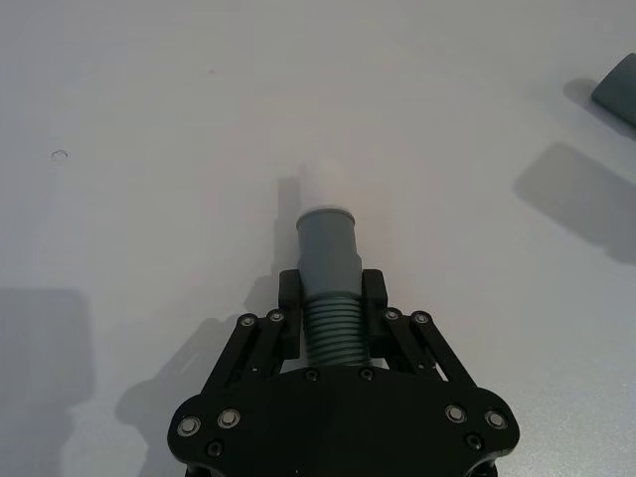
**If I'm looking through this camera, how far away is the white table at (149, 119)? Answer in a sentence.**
Measured from the camera, the white table at (149, 119) is 8 inches away.

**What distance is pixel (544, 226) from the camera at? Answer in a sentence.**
Pixel (544, 226) lies at roughly 8 inches from the camera.

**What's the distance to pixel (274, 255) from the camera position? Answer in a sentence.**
Measured from the camera, pixel (274, 255) is 8 inches away.

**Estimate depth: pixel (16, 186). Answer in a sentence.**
Along the camera's viewing axis, pixel (16, 186) is 8 inches out.

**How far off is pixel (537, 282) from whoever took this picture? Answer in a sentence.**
Looking through the camera, pixel (537, 282) is about 7 inches away.

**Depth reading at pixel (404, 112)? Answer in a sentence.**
In camera coordinates, pixel (404, 112) has a depth of 9 inches.

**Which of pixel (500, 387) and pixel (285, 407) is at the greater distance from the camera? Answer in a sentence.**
When pixel (500, 387) and pixel (285, 407) are compared by camera distance, the farther is pixel (500, 387).

